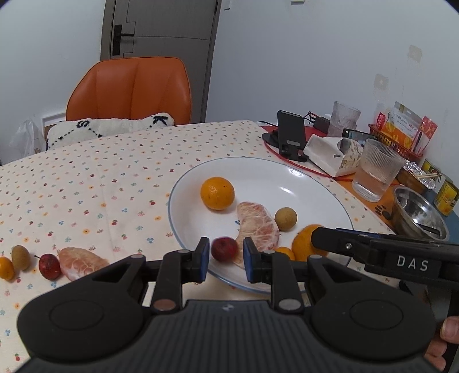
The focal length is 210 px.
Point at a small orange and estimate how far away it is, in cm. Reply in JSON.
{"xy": [217, 190], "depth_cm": 23.4}
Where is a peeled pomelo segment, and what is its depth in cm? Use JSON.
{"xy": [77, 262], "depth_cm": 14.8}
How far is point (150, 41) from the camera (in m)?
1.181
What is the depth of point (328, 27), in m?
0.664
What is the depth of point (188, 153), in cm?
36.6
